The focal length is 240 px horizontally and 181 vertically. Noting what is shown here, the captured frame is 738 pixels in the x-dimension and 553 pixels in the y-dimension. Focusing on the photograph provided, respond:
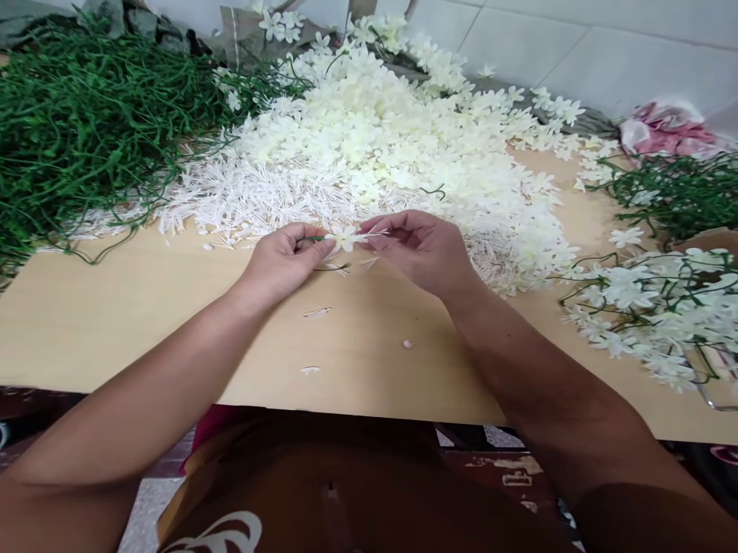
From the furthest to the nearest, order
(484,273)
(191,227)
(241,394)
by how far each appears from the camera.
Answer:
1. (484,273)
2. (191,227)
3. (241,394)

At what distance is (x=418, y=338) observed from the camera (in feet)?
0.856

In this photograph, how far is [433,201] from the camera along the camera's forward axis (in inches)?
11.81

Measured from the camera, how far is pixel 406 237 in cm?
24.8

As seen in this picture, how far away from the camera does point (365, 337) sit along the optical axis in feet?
0.815

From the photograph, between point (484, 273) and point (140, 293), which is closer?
point (140, 293)

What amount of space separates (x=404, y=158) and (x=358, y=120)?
0.081 metres

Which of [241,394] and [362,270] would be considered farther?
[362,270]

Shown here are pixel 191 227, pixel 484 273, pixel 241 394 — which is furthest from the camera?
pixel 484 273

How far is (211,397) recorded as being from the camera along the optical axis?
7.13 inches

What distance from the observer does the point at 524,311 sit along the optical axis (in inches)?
12.45

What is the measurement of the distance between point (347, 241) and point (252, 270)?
0.306 ft

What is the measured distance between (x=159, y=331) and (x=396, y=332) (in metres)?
0.235

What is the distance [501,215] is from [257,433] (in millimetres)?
479

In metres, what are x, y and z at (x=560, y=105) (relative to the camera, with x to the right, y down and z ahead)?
(0.292, -0.353, 0.429)

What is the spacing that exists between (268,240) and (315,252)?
0.137 ft

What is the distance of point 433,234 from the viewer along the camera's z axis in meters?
0.204

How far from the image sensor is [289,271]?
0.608ft

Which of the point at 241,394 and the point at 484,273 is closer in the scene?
the point at 241,394

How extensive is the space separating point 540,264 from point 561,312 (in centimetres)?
8.0

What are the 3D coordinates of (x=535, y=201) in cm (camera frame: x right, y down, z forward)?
(22.5, -13.7, 37.4)

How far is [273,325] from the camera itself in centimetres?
23.2

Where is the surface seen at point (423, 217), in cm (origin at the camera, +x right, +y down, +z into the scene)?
(4.2, -6.4, 20.5)
